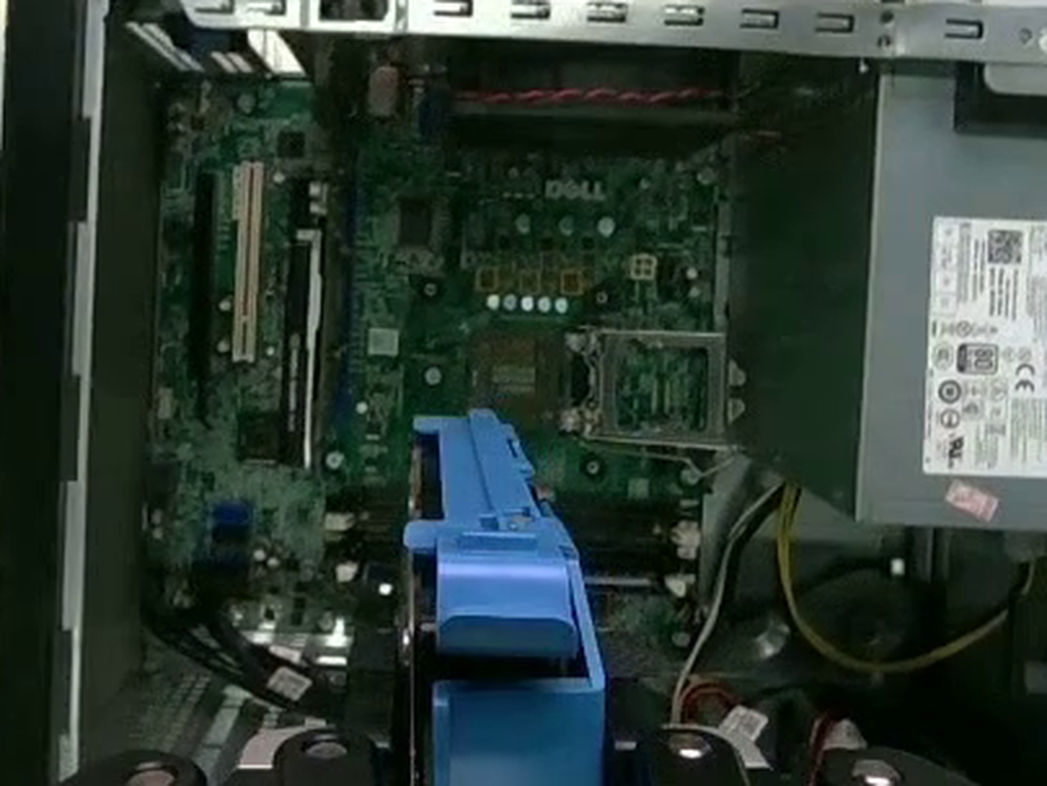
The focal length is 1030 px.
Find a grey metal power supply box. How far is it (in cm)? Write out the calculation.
Position in the image: (960, 301)
Edges: (924, 526), (942, 69)
Span in pixels = √((942 - 924)² + (526 - 69)²) = 457 px
Real span ≈ 13.8 cm
Depth = focal length · real span / span in pixels = 1030 · 13.8 / 457 = 31.1 cm
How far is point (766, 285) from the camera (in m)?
0.402
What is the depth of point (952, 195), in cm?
30.8
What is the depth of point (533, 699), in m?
0.126
